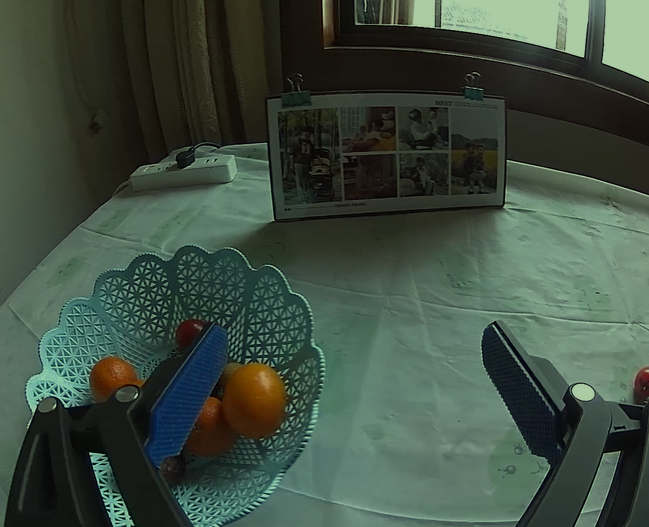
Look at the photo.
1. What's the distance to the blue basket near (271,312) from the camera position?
Around 22.5 cm.
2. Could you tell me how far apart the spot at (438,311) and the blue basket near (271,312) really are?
13.6 cm
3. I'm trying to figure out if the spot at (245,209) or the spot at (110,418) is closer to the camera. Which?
Closer: the spot at (110,418)
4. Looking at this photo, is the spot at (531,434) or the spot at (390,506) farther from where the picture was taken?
I think the spot at (390,506).
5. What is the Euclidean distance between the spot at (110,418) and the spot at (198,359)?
Just about 3.5 cm.
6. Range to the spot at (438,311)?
Its depth is about 25.9 cm.
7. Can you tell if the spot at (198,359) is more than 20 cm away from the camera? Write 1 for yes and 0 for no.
0
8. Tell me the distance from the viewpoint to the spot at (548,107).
The camera is 56.3 cm from the spot at (548,107).
